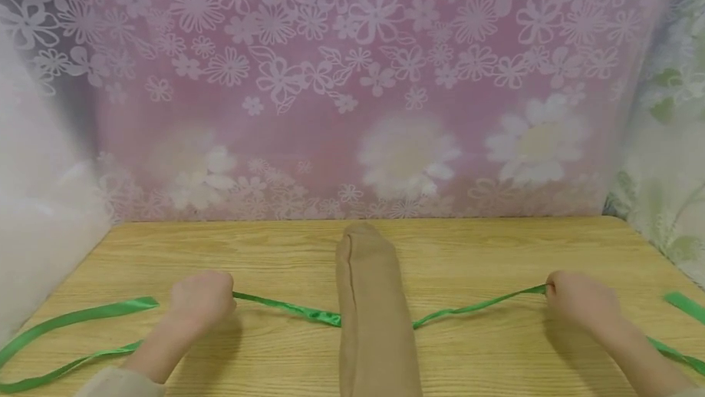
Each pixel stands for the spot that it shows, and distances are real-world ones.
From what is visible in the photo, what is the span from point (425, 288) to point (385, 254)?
85 mm

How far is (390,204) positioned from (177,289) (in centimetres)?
39.6

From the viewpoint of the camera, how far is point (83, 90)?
1.850 ft

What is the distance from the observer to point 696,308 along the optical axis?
52.4cm

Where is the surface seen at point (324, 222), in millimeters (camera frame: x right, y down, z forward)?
(-53, 51, 711)

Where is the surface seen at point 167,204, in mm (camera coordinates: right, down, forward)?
(-351, 12, 709)

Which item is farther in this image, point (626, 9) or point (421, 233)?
point (421, 233)

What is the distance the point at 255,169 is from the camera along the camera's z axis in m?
0.653

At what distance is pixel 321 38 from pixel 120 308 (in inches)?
20.35

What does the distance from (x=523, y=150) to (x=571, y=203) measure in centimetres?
17.7

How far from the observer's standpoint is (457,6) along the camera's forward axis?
50.3cm

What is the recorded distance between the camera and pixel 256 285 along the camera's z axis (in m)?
0.590

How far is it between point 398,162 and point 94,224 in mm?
547

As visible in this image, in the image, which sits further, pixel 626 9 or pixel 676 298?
pixel 676 298

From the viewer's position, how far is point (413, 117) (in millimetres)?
596

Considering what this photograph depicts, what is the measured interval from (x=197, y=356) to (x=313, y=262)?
0.219m

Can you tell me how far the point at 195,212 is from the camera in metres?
0.715

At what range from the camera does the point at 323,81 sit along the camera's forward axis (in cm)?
55.7

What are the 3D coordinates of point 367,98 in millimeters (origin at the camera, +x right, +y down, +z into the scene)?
(24, -174, 570)

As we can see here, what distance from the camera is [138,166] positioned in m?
0.654
